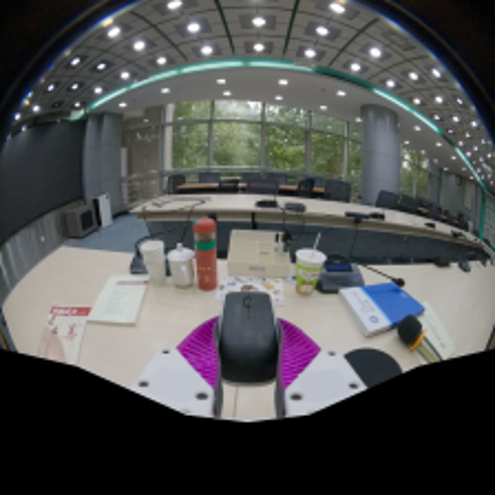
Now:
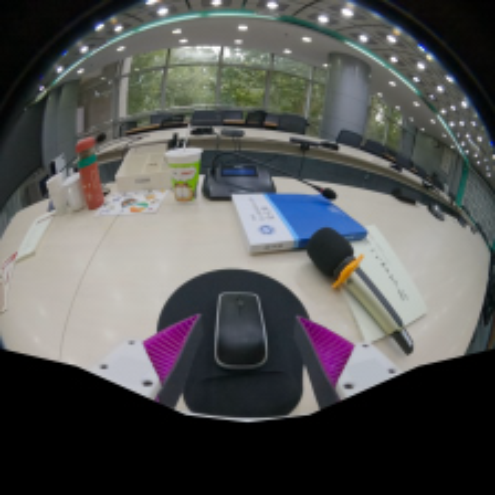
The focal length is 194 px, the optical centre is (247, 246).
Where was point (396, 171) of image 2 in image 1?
[431, 228]
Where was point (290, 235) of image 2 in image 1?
[386, 321]
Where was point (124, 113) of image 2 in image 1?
[170, 165]
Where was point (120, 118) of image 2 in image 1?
[166, 169]
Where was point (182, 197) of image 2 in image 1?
[305, 292]
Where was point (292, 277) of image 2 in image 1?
[390, 347]
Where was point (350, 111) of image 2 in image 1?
[386, 170]
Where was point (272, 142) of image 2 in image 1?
[330, 217]
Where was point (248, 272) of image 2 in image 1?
[369, 349]
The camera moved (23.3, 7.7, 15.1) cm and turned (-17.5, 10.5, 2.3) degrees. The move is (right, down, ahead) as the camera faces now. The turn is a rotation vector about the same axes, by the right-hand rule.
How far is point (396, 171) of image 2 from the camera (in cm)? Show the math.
Match in image 1: (431, 228)
Lens distortion: too large to triangulate
Depth by eye ≈ 171.3 cm
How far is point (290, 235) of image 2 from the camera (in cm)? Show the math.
Match in image 1: (386, 321)
Lens distortion: too large to triangulate
Depth by eye ≈ 36.4 cm
